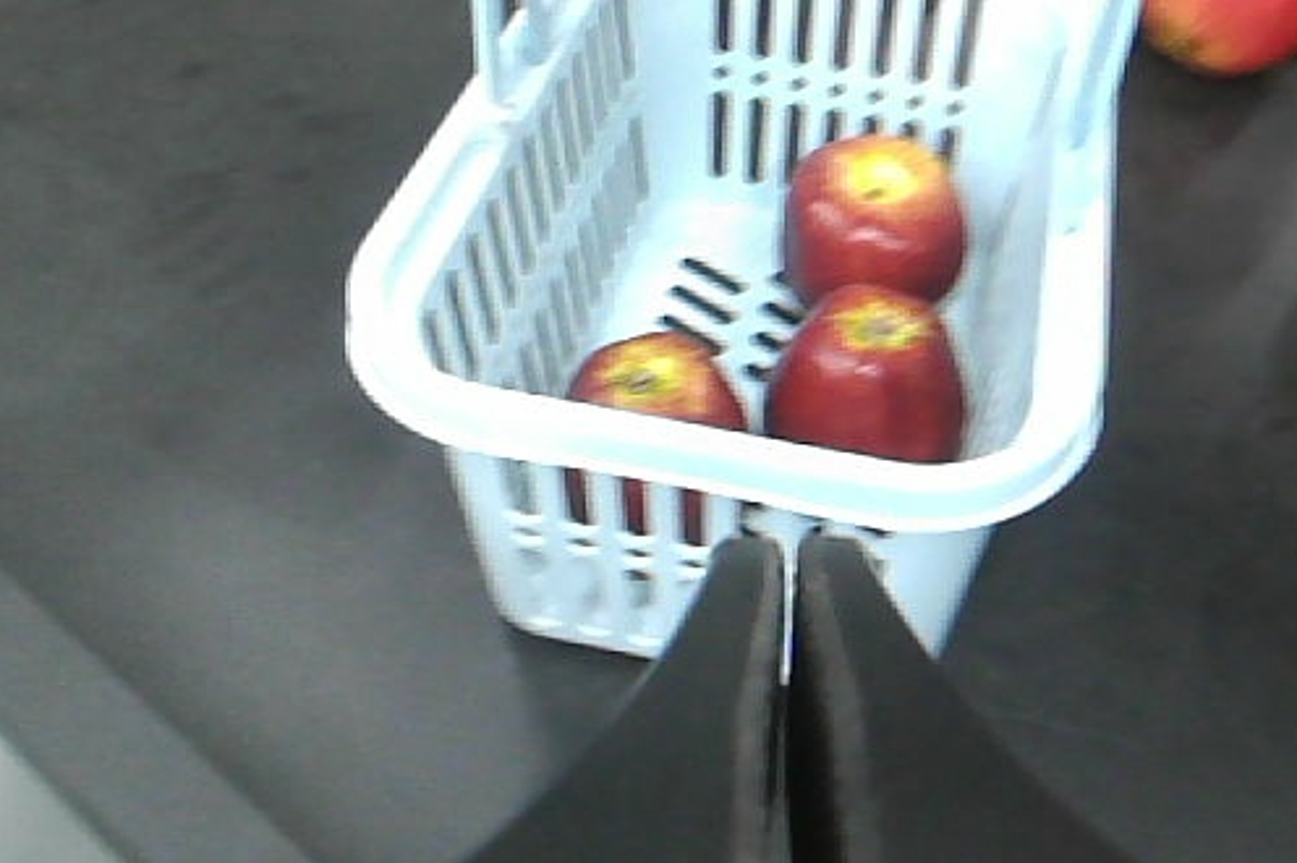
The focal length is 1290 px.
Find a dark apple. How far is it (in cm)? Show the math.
Position in the image: (864, 377)
Endpoints: (783, 355), (961, 384)
Apparent size = sqrt((961 - 783)^2 + (384 - 355)^2) = 180 px
Actual size ≈ 5.9 cm
Depth = focal length * actual size / apparent size = 1290 * 5.9 / 180 = 42.3 cm
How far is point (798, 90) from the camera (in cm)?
53.9
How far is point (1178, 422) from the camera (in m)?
0.504
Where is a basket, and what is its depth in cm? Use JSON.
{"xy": [715, 24], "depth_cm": 51.4}
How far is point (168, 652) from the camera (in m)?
0.408
